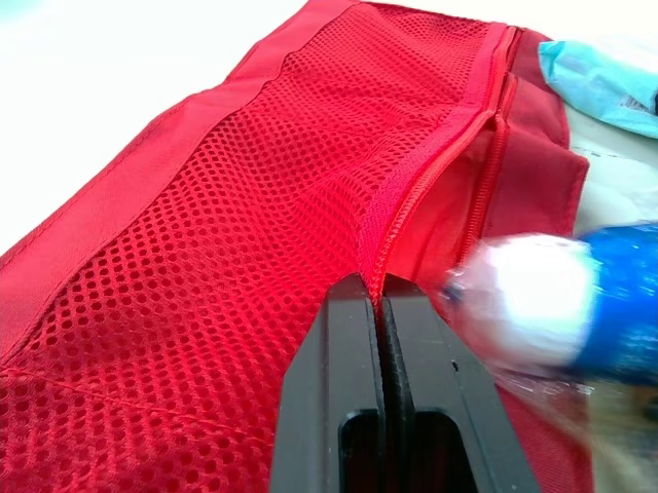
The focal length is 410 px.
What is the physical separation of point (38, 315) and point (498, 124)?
169 mm

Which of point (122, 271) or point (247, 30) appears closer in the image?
point (122, 271)

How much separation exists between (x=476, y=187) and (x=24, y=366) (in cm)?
14.8

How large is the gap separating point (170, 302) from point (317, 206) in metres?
0.055

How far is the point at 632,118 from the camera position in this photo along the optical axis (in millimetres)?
203

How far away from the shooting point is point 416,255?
0.413 ft

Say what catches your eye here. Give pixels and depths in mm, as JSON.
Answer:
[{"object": "pouch", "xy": [206, 227], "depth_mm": 132}, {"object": "zip", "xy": [432, 153], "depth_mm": 130}]

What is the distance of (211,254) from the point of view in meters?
0.128

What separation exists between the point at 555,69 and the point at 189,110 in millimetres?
199

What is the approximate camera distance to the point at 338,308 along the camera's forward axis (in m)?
0.074

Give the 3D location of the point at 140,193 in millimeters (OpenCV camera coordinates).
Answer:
(-68, -19, 143)

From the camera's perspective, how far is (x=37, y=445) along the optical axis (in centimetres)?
8.9

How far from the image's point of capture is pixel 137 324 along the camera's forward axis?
10.9cm

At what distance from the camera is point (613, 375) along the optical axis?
10.4cm

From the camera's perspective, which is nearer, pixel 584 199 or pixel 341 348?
pixel 341 348

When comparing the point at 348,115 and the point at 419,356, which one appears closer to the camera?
the point at 419,356

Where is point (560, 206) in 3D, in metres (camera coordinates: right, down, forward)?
(0.088, -0.016, 0.152)

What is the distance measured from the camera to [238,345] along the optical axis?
105mm
